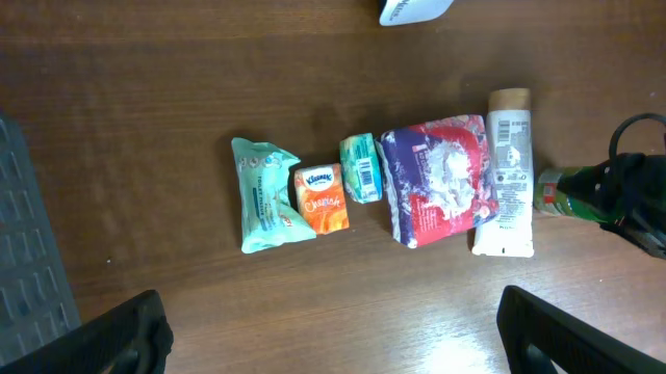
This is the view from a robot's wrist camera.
Q1. Is the white tube seen at (503,239) located on the left relative to the gripper in this image?
A1. no

Q2. How far to the left or right of where the gripper is pointing is the orange box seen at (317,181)? (in centimetres)
A2. left: 1.8

Q3. How far ahead of your fingertips is the white tube seen at (503,239), counting only the way the gripper faces? (in centimetres) Digits only.
A3. 29.1

Q4. How far ahead of your fingertips is the orange box, counting only the way the gripper faces? (in centimetres) Digits only.
A4. 27.7

